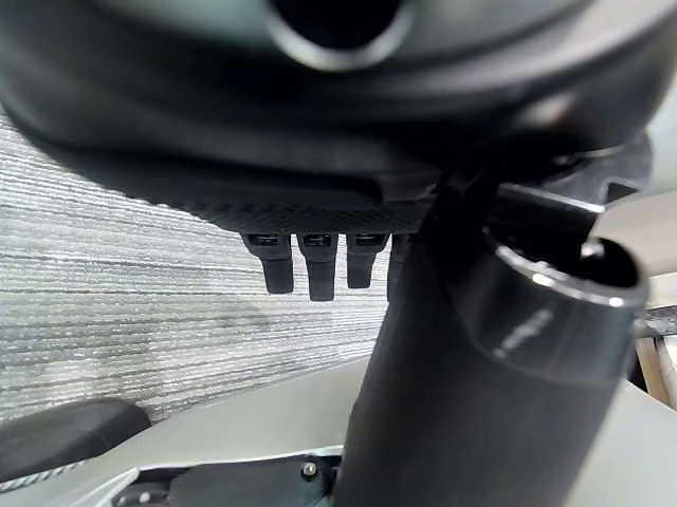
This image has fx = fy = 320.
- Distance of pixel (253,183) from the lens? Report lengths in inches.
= 2.5
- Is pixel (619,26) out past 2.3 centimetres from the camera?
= yes
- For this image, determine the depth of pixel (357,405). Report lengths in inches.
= 3.3
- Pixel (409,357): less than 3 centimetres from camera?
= no
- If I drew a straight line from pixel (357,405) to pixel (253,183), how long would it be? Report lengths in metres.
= 0.060
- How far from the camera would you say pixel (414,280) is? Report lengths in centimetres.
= 6.8
